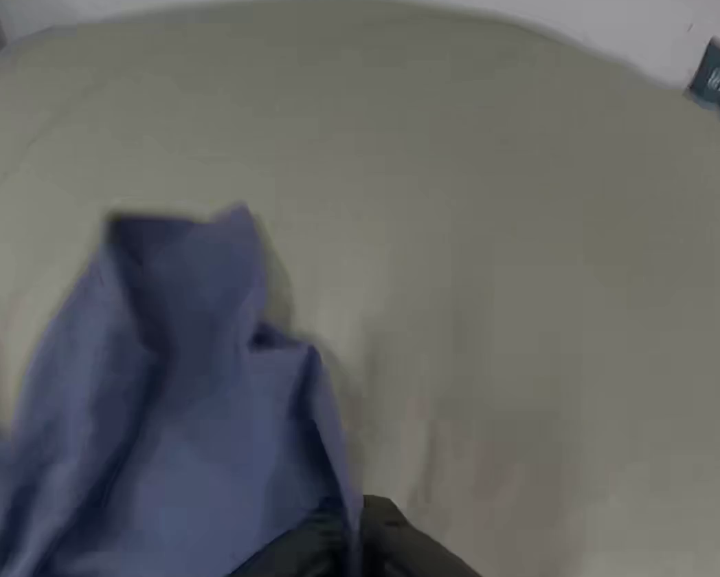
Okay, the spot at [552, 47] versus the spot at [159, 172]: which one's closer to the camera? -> spot at [159, 172]
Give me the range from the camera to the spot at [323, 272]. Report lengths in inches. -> 7.4
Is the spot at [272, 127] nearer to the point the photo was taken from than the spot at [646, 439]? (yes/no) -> No.
